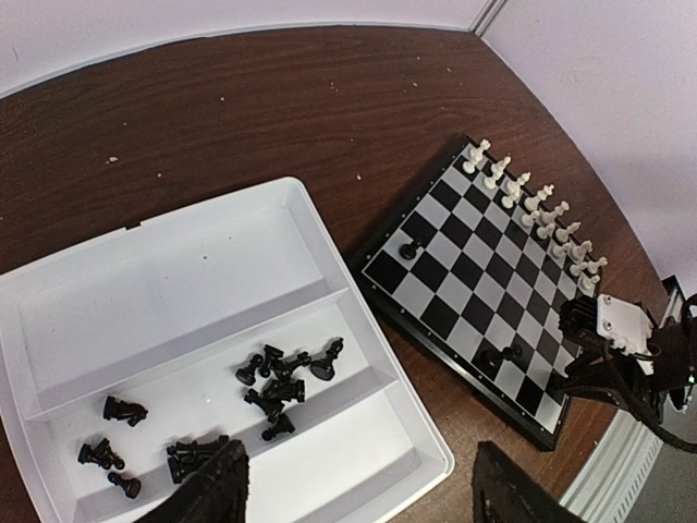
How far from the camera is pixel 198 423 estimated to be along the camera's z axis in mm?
233

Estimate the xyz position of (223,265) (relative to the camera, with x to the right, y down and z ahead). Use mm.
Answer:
(-109, -8, 286)

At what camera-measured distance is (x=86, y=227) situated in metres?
0.255

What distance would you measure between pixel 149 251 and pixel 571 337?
0.342 metres

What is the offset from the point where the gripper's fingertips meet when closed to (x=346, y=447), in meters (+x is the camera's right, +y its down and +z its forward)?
(-0.010, 0.079, 0.170)

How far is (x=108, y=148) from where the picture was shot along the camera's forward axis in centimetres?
28.8

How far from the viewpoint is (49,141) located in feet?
0.873

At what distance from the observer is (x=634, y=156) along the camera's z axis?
557 millimetres

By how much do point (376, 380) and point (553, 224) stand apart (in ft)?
1.038

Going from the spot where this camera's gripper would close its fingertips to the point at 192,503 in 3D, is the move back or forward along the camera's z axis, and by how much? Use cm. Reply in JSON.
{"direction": "back", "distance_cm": 3.3}

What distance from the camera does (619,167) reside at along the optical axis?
593 millimetres

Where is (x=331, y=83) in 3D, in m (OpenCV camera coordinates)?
(-0.034, -0.244, 0.422)

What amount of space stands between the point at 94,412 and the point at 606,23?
931mm

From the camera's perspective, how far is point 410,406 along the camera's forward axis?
265 millimetres

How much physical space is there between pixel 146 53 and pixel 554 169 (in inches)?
24.63

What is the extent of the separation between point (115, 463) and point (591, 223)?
67.0 cm

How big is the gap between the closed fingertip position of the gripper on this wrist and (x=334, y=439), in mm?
185

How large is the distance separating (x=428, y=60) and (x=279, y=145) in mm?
344

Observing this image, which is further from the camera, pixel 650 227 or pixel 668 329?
pixel 650 227

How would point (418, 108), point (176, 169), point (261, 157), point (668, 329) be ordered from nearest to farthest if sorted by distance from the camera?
point (668, 329) < point (176, 169) < point (261, 157) < point (418, 108)

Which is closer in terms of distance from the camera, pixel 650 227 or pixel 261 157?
pixel 261 157

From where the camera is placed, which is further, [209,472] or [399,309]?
[399,309]

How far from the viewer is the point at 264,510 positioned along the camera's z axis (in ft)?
0.733

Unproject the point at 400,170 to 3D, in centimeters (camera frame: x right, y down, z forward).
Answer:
(4.7, -11.7, 39.7)

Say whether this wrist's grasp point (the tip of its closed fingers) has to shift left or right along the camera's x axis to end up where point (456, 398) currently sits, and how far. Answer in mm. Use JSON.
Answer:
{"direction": "right", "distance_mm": 89}

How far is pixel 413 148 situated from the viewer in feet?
1.381

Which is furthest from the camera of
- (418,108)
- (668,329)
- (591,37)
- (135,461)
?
(591,37)
